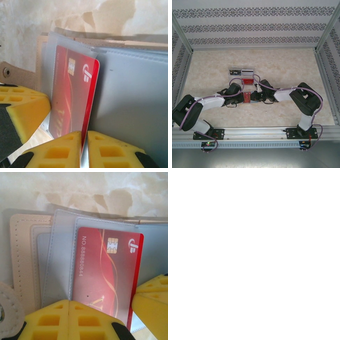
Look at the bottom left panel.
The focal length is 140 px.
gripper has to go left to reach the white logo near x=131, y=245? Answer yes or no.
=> no
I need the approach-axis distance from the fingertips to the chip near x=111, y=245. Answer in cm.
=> 2.3 centimeters
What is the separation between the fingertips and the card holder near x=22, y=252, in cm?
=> 4.8 centimeters
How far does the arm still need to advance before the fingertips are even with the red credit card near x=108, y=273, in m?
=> 0.016 meters
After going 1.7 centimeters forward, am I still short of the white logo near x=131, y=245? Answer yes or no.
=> yes
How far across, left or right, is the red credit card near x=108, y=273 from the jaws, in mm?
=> right 29 millimeters
